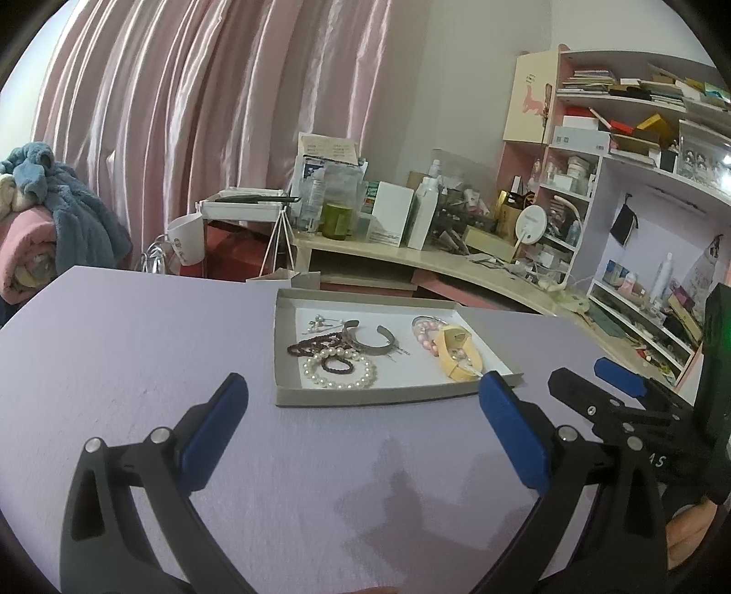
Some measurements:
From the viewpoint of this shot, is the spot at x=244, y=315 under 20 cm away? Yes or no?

no

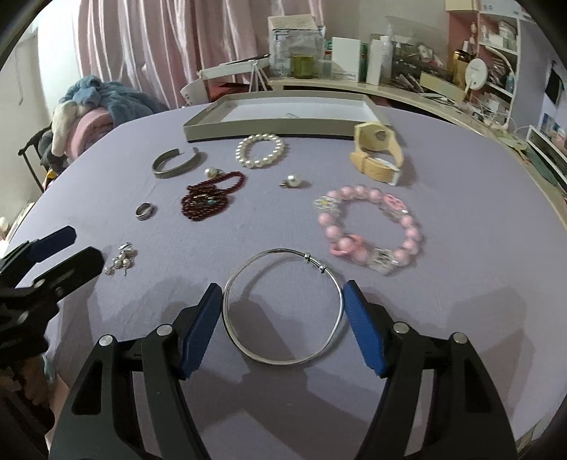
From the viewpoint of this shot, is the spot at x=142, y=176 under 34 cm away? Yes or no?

yes

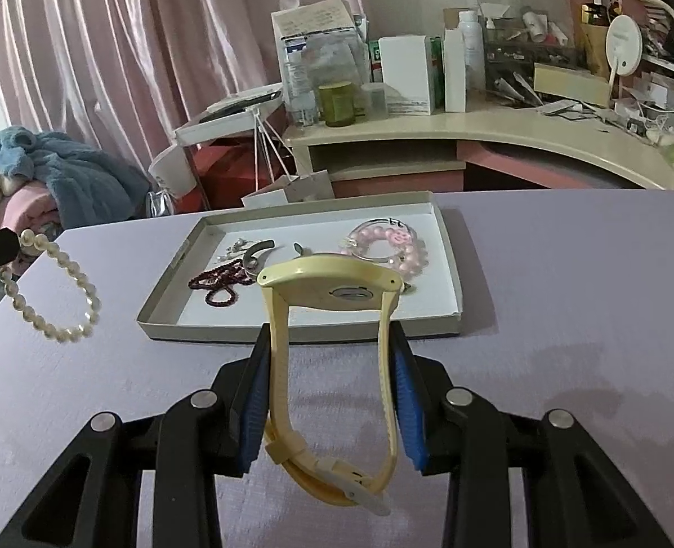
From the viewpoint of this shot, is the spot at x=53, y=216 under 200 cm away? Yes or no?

yes

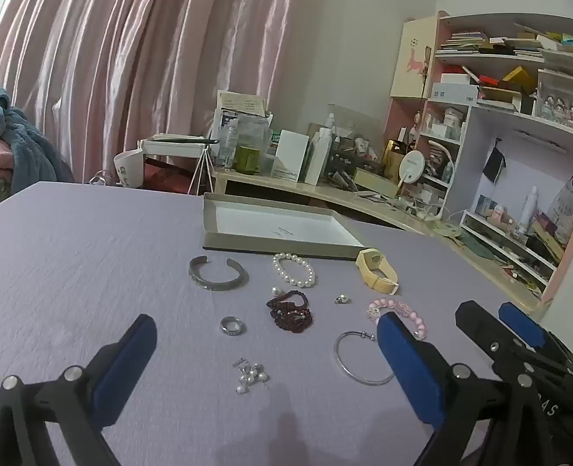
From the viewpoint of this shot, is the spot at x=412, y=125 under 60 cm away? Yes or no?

no

